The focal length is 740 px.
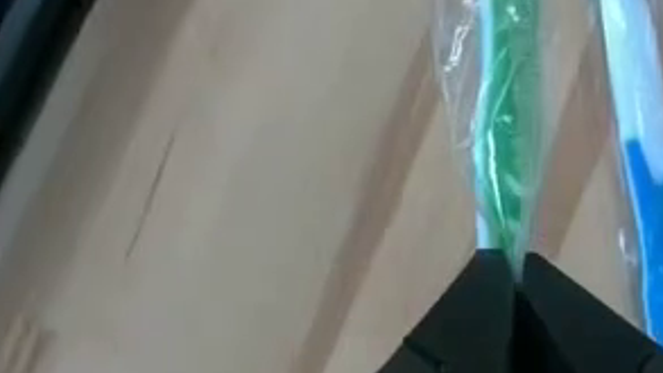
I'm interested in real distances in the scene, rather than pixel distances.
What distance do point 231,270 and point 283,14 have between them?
6.8 centimetres

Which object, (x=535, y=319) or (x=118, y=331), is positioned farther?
(x=118, y=331)

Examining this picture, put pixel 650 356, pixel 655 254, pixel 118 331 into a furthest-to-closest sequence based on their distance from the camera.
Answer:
pixel 118 331
pixel 655 254
pixel 650 356

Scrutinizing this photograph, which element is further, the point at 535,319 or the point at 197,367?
the point at 197,367

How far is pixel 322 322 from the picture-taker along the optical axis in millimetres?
188

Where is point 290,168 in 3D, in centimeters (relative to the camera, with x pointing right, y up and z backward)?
(-1.0, 0.5, -19.3)

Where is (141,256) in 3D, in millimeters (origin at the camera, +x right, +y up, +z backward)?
(-47, -18, -196)

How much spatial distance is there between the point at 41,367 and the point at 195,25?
9.5 centimetres

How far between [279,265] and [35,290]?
0.06m

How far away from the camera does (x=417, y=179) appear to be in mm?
188

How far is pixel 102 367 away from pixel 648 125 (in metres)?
0.15

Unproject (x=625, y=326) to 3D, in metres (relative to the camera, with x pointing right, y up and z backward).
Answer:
(0.032, -0.015, -0.076)

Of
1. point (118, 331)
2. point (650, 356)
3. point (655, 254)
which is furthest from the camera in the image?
point (118, 331)

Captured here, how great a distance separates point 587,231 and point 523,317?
106mm

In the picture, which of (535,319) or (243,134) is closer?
(535,319)

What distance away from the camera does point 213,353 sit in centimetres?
19.1

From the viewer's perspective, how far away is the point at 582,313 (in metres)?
0.08

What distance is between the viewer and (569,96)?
0.608 ft

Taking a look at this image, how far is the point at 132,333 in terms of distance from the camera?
0.638ft

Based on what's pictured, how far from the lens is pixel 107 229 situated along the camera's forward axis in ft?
0.65

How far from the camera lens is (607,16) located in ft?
0.60

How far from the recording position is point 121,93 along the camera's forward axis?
0.20m
